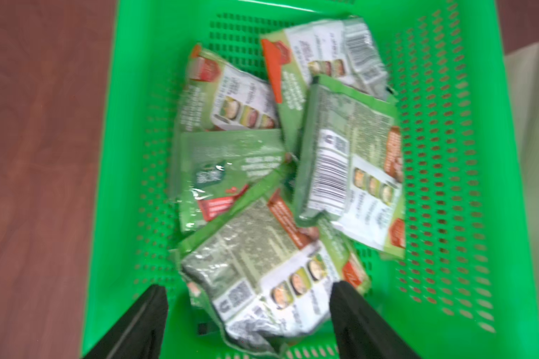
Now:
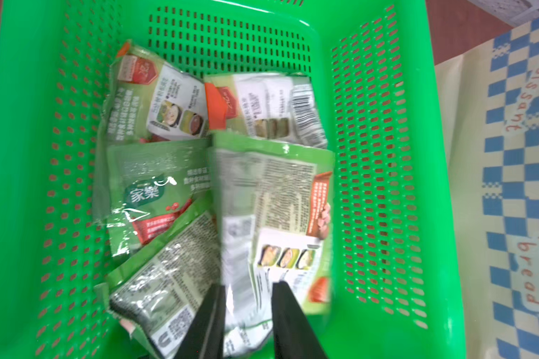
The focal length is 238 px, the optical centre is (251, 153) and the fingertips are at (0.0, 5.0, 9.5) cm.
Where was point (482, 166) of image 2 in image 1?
out of view
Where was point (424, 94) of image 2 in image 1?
[492, 85]
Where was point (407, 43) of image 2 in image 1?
[472, 32]
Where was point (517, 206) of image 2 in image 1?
out of view
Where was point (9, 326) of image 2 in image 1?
[116, 267]
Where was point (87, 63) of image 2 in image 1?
[167, 63]
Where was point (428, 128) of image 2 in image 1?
[494, 120]
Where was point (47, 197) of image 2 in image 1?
[141, 170]
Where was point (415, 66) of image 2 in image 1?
[481, 57]
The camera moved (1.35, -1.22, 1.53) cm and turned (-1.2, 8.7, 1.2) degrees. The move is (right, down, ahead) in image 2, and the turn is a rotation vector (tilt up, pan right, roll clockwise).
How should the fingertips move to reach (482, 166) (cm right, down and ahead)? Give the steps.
Match in image 1: out of view, so can't triangulate
Depth ≈ 19.3 cm
Right of the camera ≈ 18.9 cm
Down from the camera ≈ 1.0 cm
From the fingertips = (right, down, depth) − fingertips = (18.9, 1.0, 19.3) − (0.0, 5.0, 9.5) = (18.9, -4.0, 9.8) cm
Between the fingers? no
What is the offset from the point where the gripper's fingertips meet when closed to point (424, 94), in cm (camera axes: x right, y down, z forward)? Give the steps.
Match in image 1: (492, 85)
Lens distortion: small
With the camera's turn undone = (492, 85) rotated by (1.2, -8.7, -1.2) degrees = (428, 84)
Shift in y = 84 − 94 = -10 px
Pixels from centre = 84 − 153 = -69 px
Depth = (focal length × move down − pixels from centre × move ahead) ÷ shift = (238 × (-1.22) − (-69) × 1.53) ÷ (-10) = (-290.36 − (-105.57)) ÷ (-10) = -184.79 ÷ (-10) = 18.5 cm
Right of the camera ≈ 13.6 cm
Down from the camera ≈ -4.3 cm
From the fingertips = (right, down, depth) − fingertips = (13.6, -4.3, 18.5) − (0.0, 5.0, 9.5) = (13.6, -9.3, 9.0) cm
Between the fingers? no
